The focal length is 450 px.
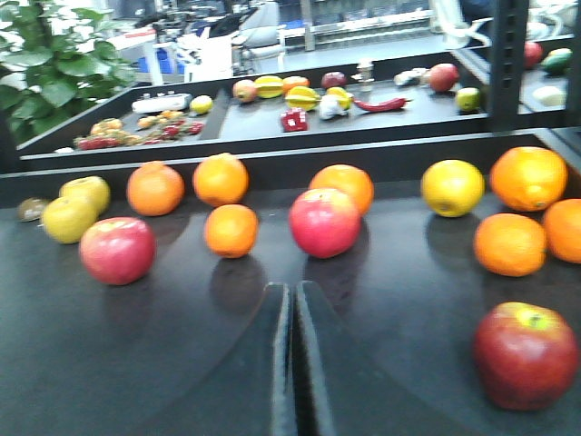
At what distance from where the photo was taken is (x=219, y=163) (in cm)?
79.2

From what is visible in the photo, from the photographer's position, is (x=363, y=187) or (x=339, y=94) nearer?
(x=363, y=187)

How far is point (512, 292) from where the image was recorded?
516 millimetres

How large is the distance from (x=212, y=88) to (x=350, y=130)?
34.10 inches

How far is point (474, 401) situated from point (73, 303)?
1.646 feet

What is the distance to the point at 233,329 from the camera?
0.523 m

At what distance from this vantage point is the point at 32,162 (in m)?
1.044

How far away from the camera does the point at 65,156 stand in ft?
3.373

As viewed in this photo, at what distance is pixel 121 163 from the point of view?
101.7cm

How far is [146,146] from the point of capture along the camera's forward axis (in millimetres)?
1005

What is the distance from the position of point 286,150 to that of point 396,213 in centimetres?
31.2

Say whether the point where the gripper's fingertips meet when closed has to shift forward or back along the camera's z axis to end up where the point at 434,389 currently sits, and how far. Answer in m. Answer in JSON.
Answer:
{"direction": "forward", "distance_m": 0.294}

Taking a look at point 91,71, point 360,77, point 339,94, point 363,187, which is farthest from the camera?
point 91,71

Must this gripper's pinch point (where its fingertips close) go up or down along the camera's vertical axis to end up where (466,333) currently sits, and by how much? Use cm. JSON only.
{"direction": "down", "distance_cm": 10.1}

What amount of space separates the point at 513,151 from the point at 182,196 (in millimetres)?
588

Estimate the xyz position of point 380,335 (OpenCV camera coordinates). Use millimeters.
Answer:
(95, 137, 482)

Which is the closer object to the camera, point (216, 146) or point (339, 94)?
point (216, 146)

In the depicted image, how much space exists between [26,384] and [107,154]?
0.612 metres

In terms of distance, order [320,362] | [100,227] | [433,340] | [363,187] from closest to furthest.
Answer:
[320,362], [433,340], [100,227], [363,187]

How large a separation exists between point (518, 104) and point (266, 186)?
18.43 inches

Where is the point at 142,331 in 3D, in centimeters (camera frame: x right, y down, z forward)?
(-17.7, 14.9, 54.4)

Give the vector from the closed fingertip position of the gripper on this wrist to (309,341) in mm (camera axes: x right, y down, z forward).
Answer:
(3, -4, -33)

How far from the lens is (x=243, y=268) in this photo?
635 millimetres

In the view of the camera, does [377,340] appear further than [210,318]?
No

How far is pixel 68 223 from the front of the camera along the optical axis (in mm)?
751

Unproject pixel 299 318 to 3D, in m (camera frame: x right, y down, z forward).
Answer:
(0.002, 0.025, 0.099)

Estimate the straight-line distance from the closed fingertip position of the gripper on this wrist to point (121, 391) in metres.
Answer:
0.416
